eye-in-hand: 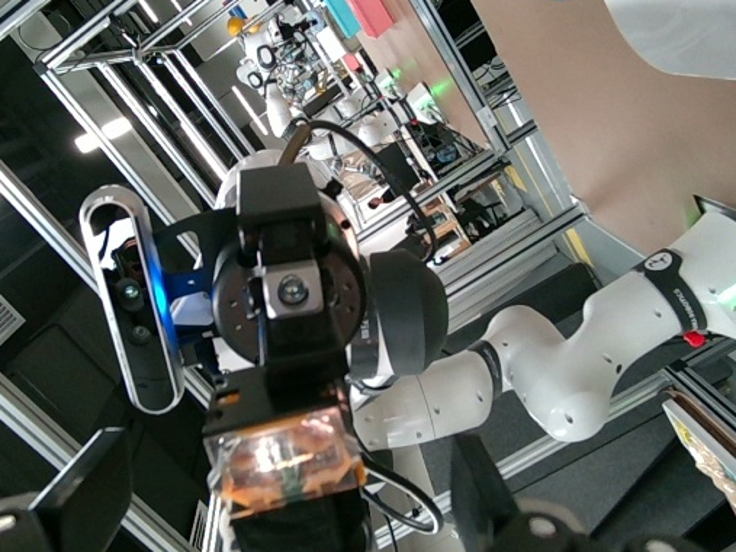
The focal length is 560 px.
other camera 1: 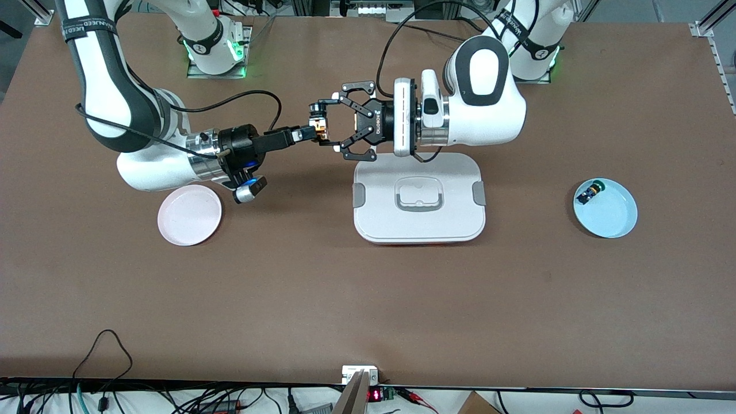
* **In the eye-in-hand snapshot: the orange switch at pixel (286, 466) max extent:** 5.6cm
